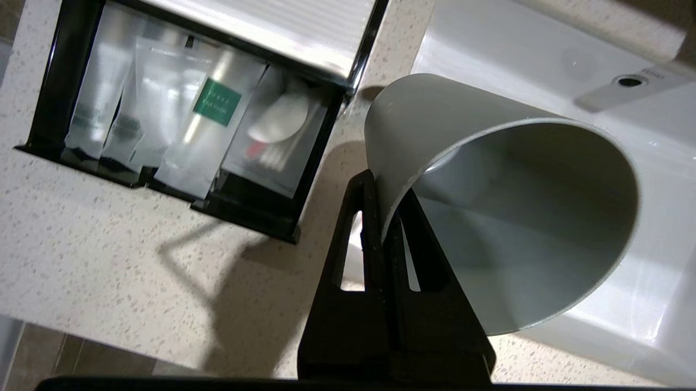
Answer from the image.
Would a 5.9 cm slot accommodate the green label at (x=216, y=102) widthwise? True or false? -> True
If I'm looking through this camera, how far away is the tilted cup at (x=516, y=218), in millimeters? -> Maybe 164 mm.
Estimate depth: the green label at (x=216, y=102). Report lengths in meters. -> I'd estimate 0.273 m.
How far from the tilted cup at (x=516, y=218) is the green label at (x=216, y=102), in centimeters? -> The distance is about 22.7 cm.
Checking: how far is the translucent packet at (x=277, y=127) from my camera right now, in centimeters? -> Estimated at 29.4 cm.
